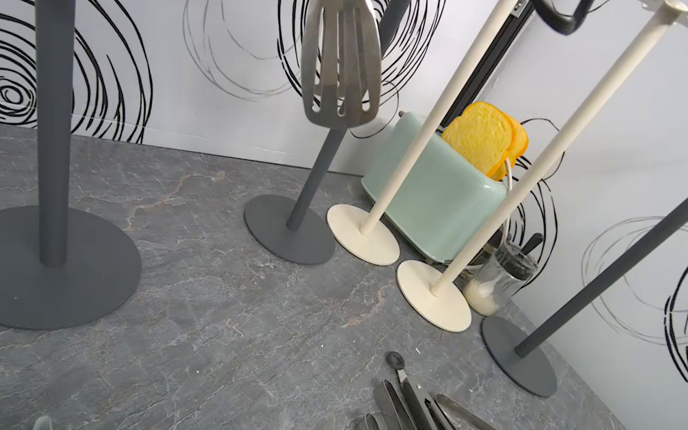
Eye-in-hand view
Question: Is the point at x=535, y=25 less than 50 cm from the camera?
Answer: No.

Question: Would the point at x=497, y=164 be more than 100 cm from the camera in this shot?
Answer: No.

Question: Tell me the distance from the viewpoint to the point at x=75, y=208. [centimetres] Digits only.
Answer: 37.4

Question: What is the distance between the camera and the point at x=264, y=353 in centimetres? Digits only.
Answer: 34.9

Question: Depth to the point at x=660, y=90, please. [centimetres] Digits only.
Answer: 62.3

